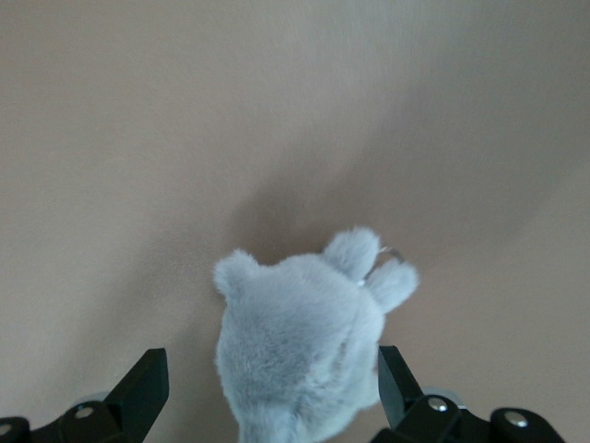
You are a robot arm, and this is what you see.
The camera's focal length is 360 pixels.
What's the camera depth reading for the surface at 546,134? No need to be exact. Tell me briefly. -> Somewhere near 0.20 m.
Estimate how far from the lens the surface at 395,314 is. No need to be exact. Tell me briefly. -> Somewhere near 0.21 m.
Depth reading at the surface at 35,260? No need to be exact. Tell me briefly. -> About 0.21 m from the camera.
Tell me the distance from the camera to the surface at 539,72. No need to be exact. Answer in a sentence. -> It's about 0.19 m away.
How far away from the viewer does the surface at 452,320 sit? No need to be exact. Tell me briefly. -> Estimated at 0.21 m.
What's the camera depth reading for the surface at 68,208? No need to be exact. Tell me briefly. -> Maybe 0.20 m.
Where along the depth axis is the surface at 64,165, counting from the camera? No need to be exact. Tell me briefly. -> Somewhere near 0.20 m.
